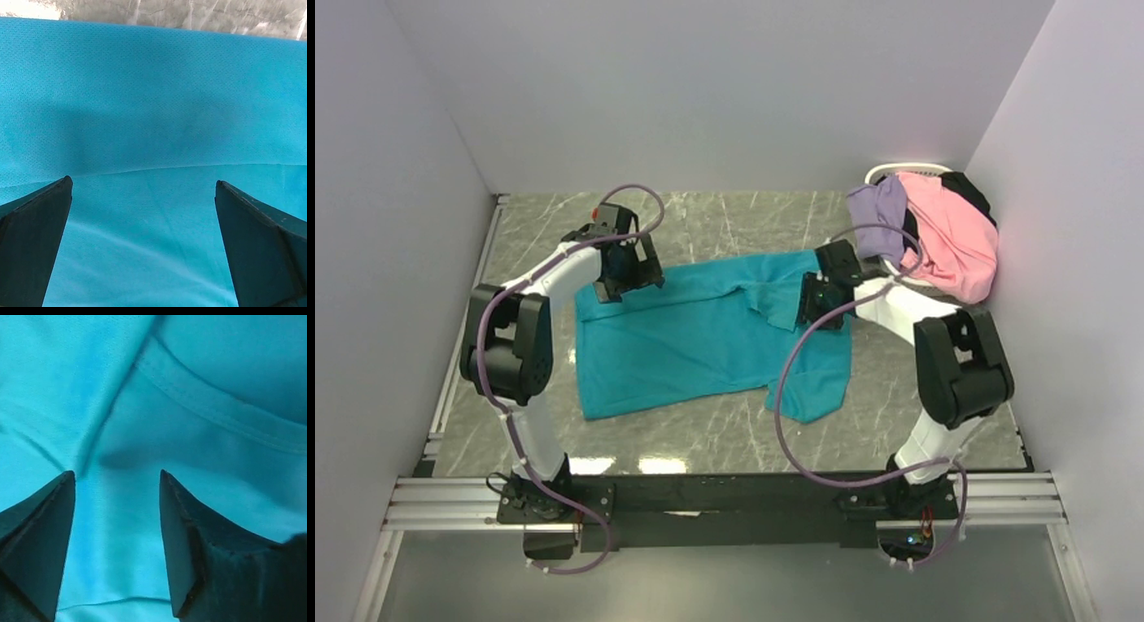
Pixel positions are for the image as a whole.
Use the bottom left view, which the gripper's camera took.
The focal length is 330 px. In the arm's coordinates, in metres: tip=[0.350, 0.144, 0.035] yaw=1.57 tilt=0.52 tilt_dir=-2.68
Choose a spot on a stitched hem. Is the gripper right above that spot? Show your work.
Stitched hem: pixel (244, 418)
Spot straight below the gripper: (127, 459)
Gap right in the image ≈ 0.054 m
Gap up in the image ≈ 0.028 m
Image right, in the arm's axes = (cos(yaw), sin(yaw)) = (cos(1.57), sin(1.57)) = (0.001, 1.000)
Image up, in the arm's axes = (-sin(yaw), cos(yaw)) = (-1.000, 0.001)
Move = gap right × image right + gap up × image up = 0.054 × (0.001, 1.000) + 0.028 × (-1.000, 0.001) = (-0.028, 0.054) m
New position = tip + move = (0.350, 0.144) + (-0.028, 0.054) = (0.322, 0.198) m
Length of the move = √((-0.028)² + 0.054²) = 0.061 m
Lined up (within 0.02 m)? 0.061 ≥ 0.02, so no
